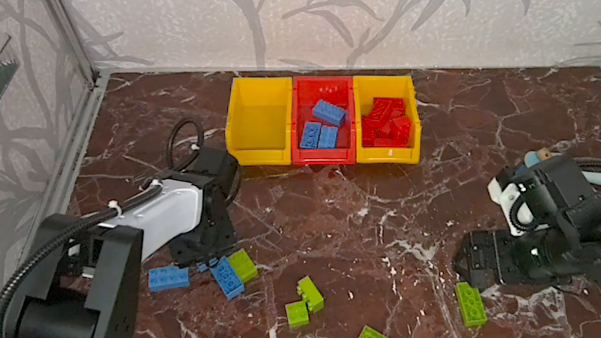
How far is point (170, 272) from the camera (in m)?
0.92
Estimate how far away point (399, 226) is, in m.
0.99
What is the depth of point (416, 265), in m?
0.94
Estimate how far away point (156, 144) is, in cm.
110.8
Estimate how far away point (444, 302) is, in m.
0.90
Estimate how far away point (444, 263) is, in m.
0.94
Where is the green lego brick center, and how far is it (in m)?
(308, 290), 0.887 m
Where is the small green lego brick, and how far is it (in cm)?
(297, 314), 87.4 cm
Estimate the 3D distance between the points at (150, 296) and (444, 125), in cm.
64.5
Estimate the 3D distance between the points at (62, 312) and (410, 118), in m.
0.72
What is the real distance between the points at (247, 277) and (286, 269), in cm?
6.8
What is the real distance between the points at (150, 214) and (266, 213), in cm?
43.5
